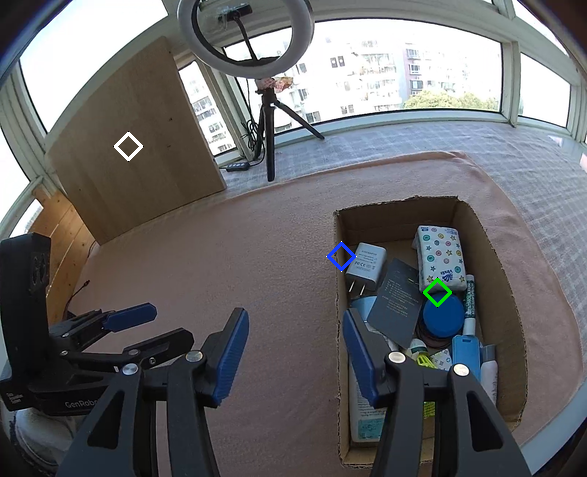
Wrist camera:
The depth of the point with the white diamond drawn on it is 15.3 inches.
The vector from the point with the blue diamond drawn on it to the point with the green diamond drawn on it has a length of 4.5 inches.
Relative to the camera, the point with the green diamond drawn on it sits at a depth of 8.1 inches.
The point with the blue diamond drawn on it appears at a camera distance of 9.4 inches.
